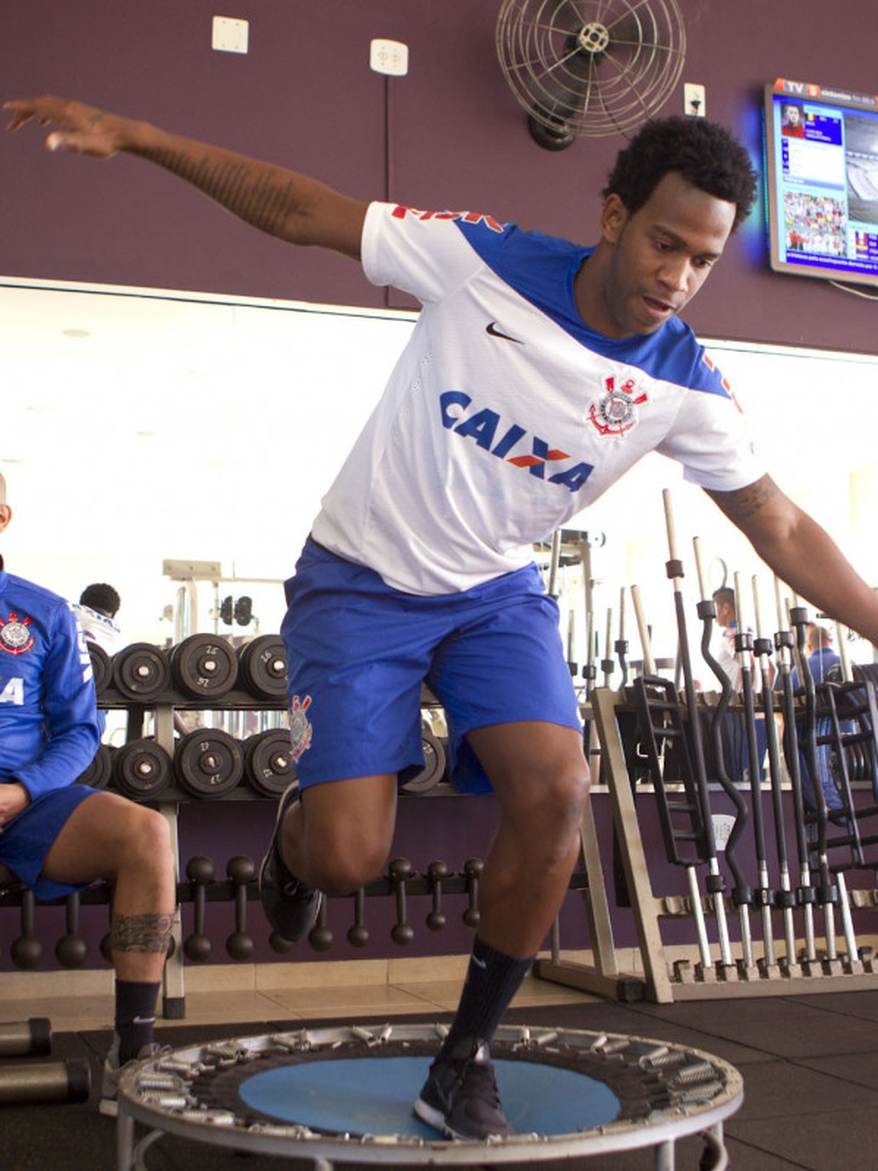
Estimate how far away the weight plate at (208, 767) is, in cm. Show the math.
Endpoints: (173, 762), (243, 762)
Real size ≈ 18.9 cm
Size in pixels = 243 − 173 = 70 px
Focal length ≈ 1400 px
Distance = focal length × real size ÷ size in pixels = 1400 × 18.9 ÷ 70 = 378.0 cm
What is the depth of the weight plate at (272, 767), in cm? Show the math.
Endpoints: (269, 729), (269, 797)
Real size ≈ 18.9 cm
Size in pixels = 797 − 729 = 68 px
Distance = focal length × real size ÷ size in pixels = 1400 × 18.9 ÷ 68 = 389.1 cm
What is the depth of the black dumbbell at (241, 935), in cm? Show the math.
Endpoints: (241, 855), (240, 961)
Real size ≈ 26.5 cm
Size in pixels = √((241 − 240)² + (961 − 855)²) = 106 px
Distance = focal length × real size ÷ size in pixels = 1400 × 26.5 ÷ 106 = 350.0 cm
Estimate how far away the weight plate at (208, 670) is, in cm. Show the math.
Endpoints: (171, 666), (238, 666)
Real size ≈ 18.5 cm
Size in pixels = 238 − 171 = 67 px
Distance = focal length × real size ÷ size in pixels = 1400 × 18.5 ÷ 67 = 386.6 cm
